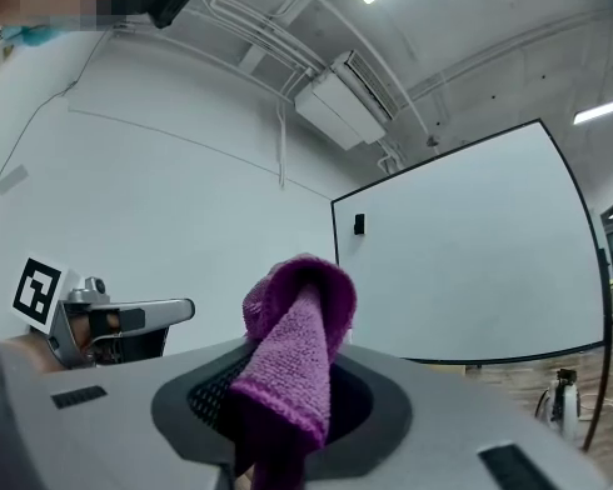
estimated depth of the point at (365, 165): 3.0 metres
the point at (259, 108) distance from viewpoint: 1.6 metres
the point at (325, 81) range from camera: 1.4 metres
